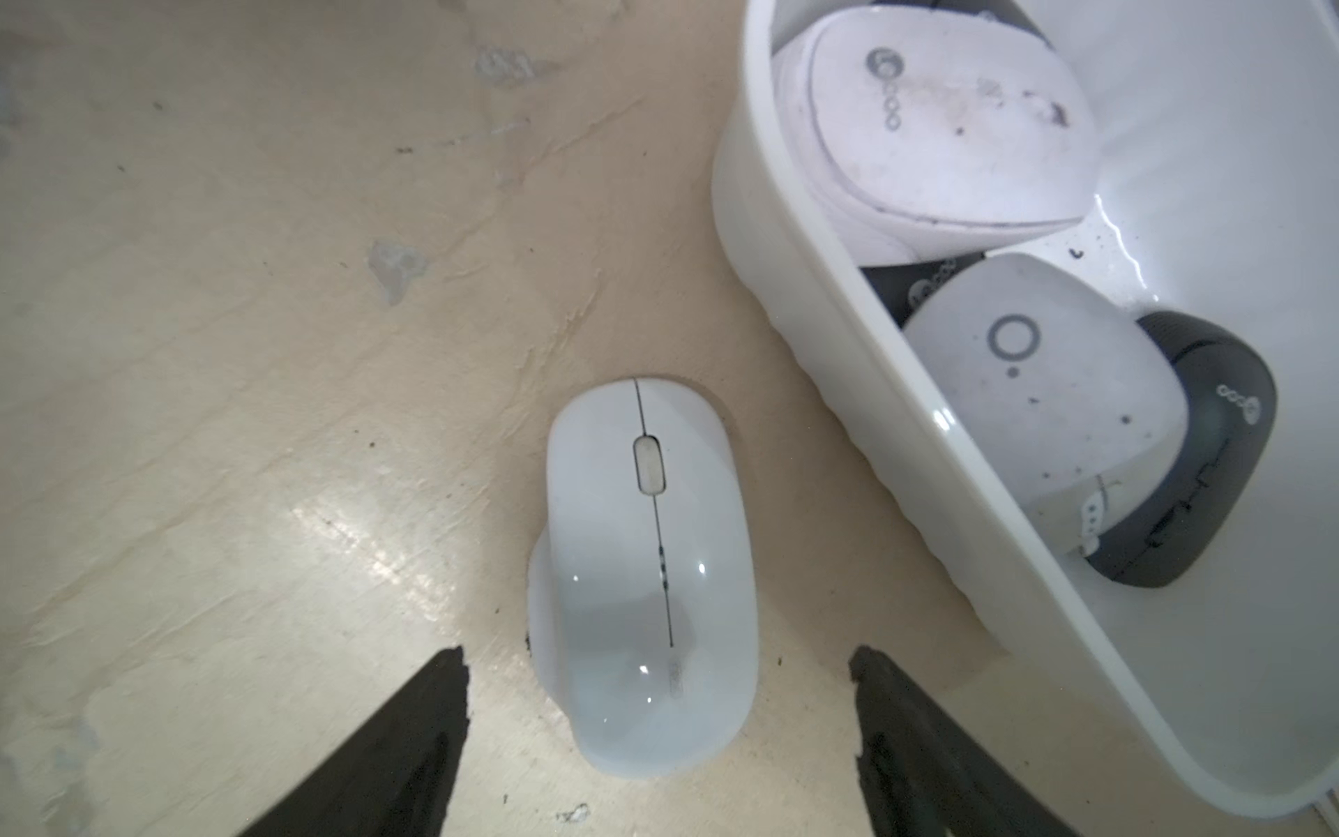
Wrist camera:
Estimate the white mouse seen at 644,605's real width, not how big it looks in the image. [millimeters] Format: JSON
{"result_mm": 69}

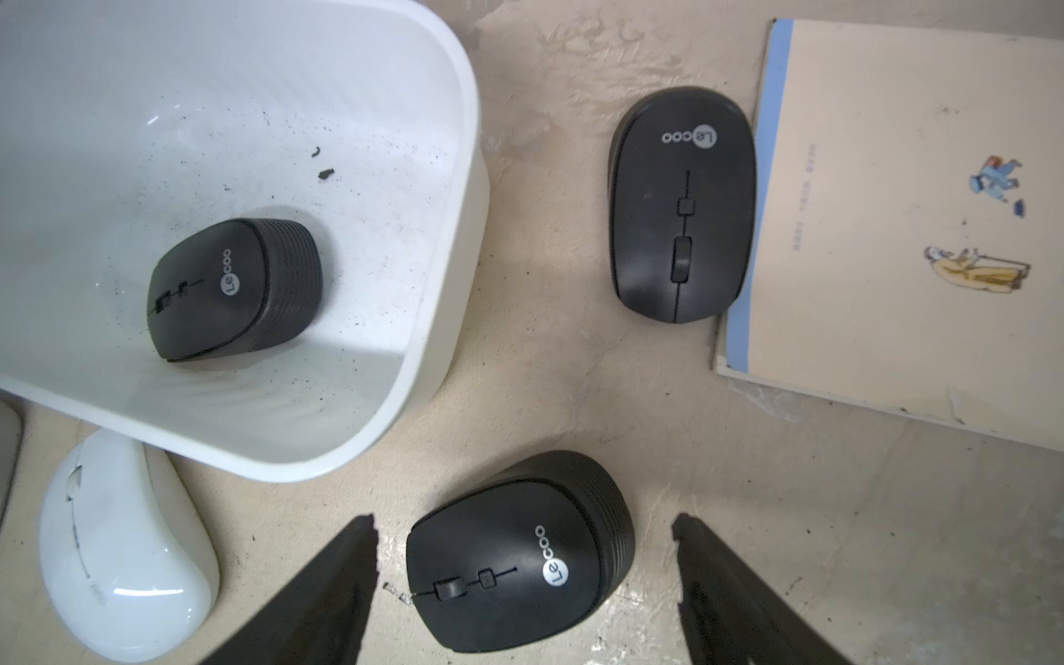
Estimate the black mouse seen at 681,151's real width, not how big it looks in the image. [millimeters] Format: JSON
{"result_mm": 57}

